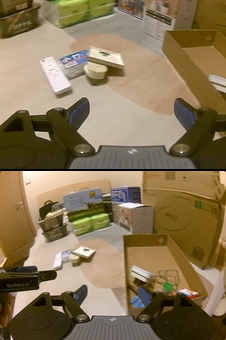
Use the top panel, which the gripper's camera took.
The tape roll @ (x=95, y=70) is roughly 0.04 m across.
The overall length of the tape roll @ (x=95, y=70) works out to 0.05 m.
In the real scene, the cardboard tray @ (x=184, y=61) and the blue packet @ (x=73, y=61) are separated by 0.26 m, point to point.
